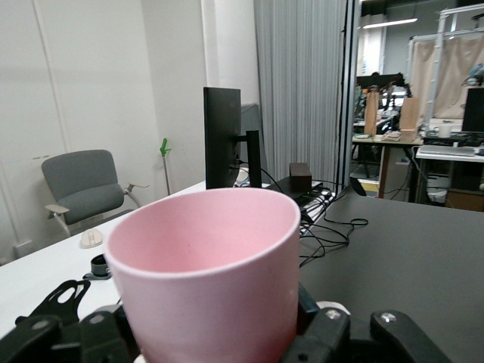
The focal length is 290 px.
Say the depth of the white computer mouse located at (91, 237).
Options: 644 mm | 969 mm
969 mm
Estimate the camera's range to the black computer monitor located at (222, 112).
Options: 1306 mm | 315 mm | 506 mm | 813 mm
813 mm
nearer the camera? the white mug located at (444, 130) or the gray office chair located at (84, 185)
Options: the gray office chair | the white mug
the gray office chair
